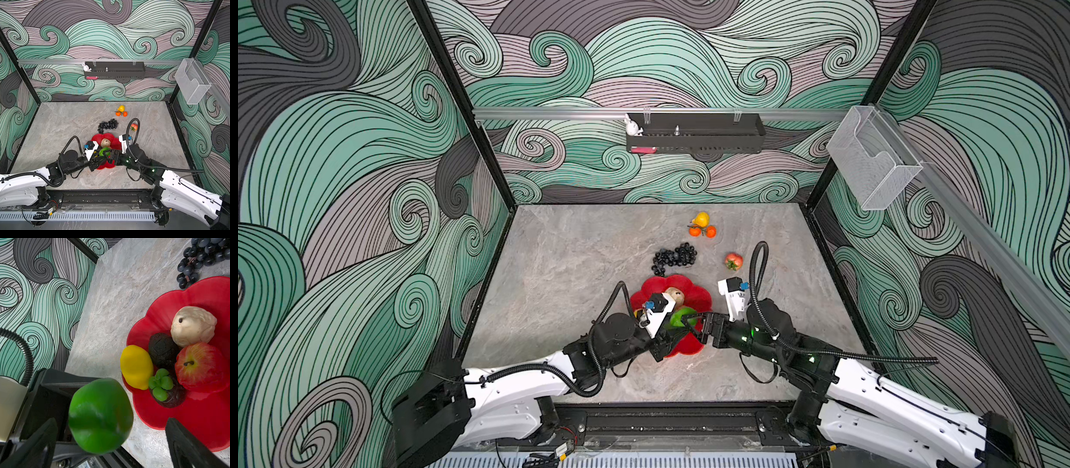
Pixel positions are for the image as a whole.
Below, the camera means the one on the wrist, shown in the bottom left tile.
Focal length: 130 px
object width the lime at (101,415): 4.4 cm.
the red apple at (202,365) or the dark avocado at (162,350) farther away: The dark avocado.
